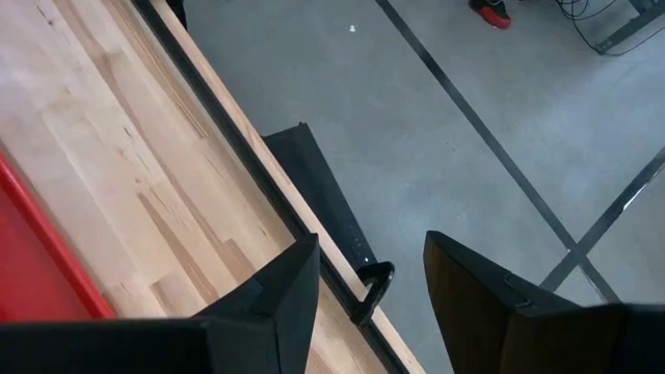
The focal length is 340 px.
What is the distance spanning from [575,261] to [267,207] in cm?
183.9

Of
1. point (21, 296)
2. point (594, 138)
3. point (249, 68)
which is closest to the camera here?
point (21, 296)

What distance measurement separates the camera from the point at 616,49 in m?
2.346

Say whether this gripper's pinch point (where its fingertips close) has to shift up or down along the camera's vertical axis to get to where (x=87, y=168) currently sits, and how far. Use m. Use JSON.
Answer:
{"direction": "up", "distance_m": 0.043}

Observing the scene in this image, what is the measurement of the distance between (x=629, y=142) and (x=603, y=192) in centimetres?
48.5

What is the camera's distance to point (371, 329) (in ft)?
1.527

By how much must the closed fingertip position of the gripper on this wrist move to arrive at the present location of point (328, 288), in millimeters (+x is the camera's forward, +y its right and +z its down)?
(367, -21, 124)

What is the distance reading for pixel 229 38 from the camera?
5.011ft

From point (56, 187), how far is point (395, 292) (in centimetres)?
122.8

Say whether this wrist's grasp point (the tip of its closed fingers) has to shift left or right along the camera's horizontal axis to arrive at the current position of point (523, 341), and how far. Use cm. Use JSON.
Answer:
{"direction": "right", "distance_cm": 2.2}

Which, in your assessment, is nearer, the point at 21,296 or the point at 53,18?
the point at 21,296

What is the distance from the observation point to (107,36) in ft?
1.623

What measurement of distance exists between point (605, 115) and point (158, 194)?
2603 mm

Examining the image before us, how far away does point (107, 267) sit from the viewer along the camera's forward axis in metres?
0.411

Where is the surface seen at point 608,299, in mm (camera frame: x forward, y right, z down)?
(1703, 1394, 573)

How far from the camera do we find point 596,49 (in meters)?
2.280

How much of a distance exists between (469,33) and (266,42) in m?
1.212

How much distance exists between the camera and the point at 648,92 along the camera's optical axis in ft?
7.556

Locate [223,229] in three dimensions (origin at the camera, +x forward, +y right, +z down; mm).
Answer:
(462, -154, 57)

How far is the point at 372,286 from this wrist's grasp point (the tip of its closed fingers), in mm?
380

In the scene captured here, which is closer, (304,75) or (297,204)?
(297,204)

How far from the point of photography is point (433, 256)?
95 mm

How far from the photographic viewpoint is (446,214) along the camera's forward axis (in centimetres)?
157.5

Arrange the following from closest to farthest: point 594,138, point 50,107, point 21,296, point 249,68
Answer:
point 21,296 < point 50,107 < point 249,68 < point 594,138

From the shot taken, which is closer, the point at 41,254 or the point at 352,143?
the point at 41,254

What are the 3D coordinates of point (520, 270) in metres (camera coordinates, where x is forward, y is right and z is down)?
(1.600, 0.882, 0.397)

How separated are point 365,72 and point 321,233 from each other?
1366mm
